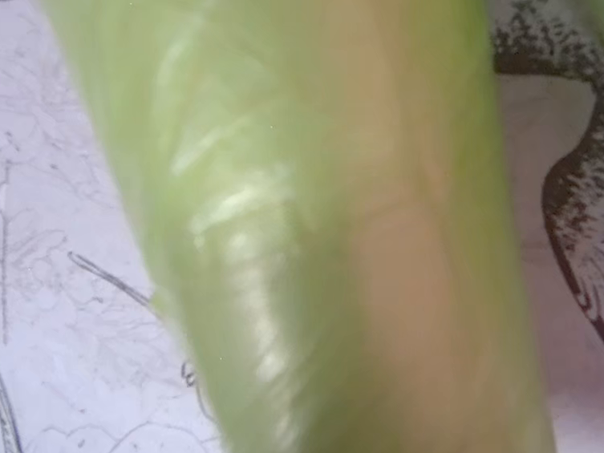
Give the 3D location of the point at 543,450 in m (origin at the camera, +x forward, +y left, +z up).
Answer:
(0.070, -0.032, -0.028)

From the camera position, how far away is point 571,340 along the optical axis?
103mm

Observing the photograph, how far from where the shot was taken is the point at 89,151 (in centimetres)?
12.4

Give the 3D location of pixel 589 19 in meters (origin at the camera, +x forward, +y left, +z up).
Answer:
(0.083, -0.050, 0.033)

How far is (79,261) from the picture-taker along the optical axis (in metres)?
0.134

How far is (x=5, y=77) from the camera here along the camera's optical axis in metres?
0.125

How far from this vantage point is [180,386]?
138 mm

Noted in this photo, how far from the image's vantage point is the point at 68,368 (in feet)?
0.479

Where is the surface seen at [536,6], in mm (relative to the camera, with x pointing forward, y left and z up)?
(85, -41, 36)

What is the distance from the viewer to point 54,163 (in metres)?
0.128

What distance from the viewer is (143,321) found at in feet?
0.441

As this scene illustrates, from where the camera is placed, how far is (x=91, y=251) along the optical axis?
0.435 ft
